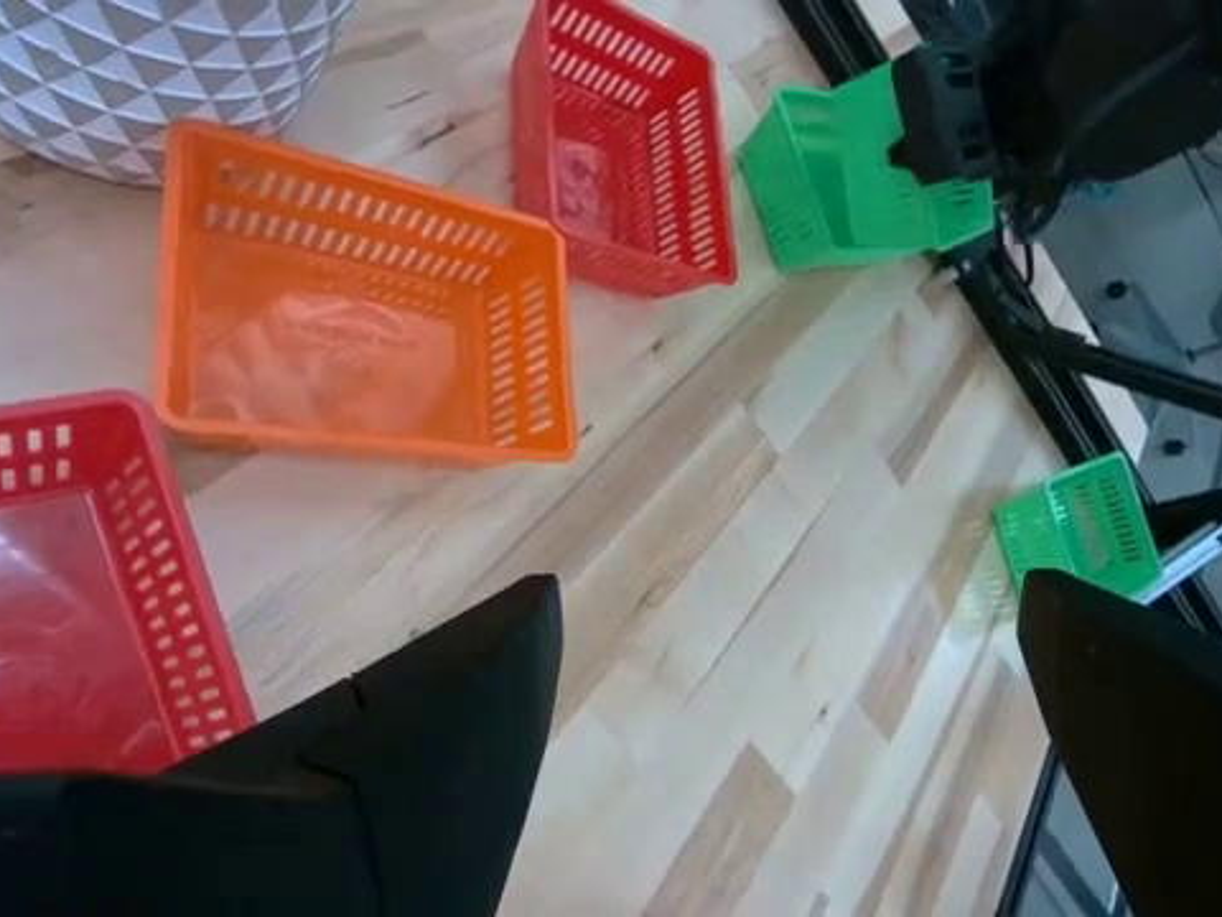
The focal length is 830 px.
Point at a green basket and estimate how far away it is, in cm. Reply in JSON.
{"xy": [851, 215], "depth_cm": 56.0}
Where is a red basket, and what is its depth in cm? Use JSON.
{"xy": [619, 151], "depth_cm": 50.5}
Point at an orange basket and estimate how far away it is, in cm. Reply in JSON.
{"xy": [365, 334], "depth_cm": 36.7}
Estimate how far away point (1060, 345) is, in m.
0.727
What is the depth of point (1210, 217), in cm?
366.8
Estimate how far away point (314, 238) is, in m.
0.350
